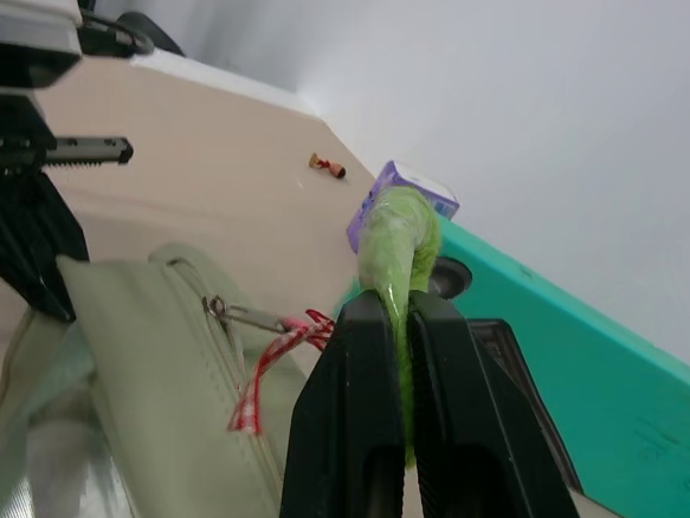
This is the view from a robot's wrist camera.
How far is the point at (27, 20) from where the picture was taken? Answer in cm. Close to 15.6 cm.
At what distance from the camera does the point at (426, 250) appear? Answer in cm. 11.5 cm from the camera.
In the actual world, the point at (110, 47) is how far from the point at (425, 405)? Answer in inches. 8.2 in or so.
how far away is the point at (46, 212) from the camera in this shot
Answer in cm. Looks like 19.4 cm.
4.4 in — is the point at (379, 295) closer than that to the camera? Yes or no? yes
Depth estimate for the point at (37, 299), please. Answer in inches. Around 7.2 in.
